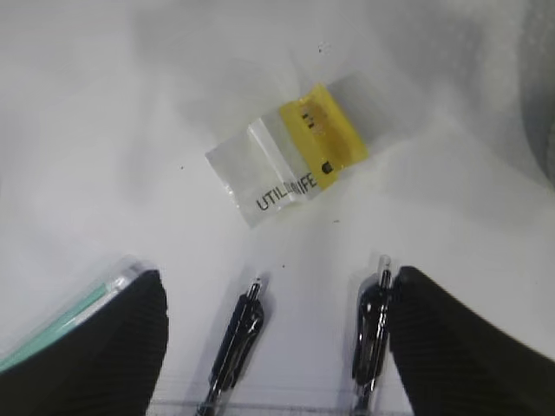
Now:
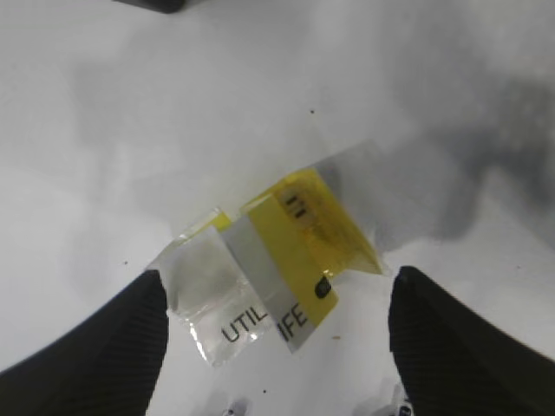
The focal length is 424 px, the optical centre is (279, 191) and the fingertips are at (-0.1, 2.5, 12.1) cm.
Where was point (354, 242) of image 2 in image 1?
[351, 142]
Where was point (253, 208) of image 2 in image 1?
[281, 106]
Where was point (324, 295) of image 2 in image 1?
[328, 173]
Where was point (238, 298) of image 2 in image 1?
[268, 179]
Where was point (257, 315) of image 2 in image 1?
[280, 193]
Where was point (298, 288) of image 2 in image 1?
[311, 163]
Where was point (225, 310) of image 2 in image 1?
[259, 188]
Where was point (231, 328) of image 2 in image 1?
[263, 200]
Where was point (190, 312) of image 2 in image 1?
[234, 186]
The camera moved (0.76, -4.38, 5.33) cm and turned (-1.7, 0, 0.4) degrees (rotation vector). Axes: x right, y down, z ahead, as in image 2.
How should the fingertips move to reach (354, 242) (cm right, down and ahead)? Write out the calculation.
In image 1: (351, 142)
Lens distortion: small
With the camera's turn undone = (351, 142) rotated by (1.7, 0, -0.4) degrees = (351, 129)
Disparity in y = 129 - 242 = -113 px
Pixels from centre = 129 - 191 = -62 px
Depth = (focal length · move down - pixels from centre · move ahead) / disparity = (424 · (-4.38) - (-62) · 5.33) / (-113) = (-1857.12 - (-330.46)) / (-113) = -1526.66 / (-113) = 13.5 cm
Right of the camera = (x - centre x) · depth / focal length = (354 - 279) · 13.5 / 424 = 2.4 cm
Down from the camera = (y - centre y) · depth / focal length = (242 - 191) · 13.5 / 424 = 1.6 cm
Offset = (right, down, depth) - fingertips = (2.4, 1.6, 13.5) - (-0.1, 2.5, 12.1) = (2.5, -0.9, 1.4) cm
Would the fingertips close on that exact spot? no
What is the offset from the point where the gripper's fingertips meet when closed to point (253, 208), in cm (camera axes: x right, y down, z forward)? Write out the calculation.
In image 1: (281, 106)
Lens distortion: small
With the camera's turn undone = (281, 106) rotated by (1.7, 0, -0.4) degrees = (280, 93)
Disparity in y = 93 - 208 = -115 px
Pixels from centre = 93 - 191 = -98 px
Depth = (focal length · move down - pixels from centre · move ahead) / disparity = (424 · (-4.38) - (-98) · 5.33) / (-115) = (-1857.12 - (-522.34)) / (-115) = -1334.78 / (-115) = 11.6 cm
Right of the camera = (x - centre x) · depth / focal length = (253 - 279) · 11.6 / 424 = -0.7 cm
Down from the camera = (y - centre y) · depth / focal length = (208 - 191) · 11.6 / 424 = 0.5 cm
Offset = (right, down, depth) - fingertips = (-0.7, 0.5, 11.6) - (-0.1, 2.5, 12.1) = (-0.6, -2.0, -0.5) cm
Would the fingertips close on that exact spot? no
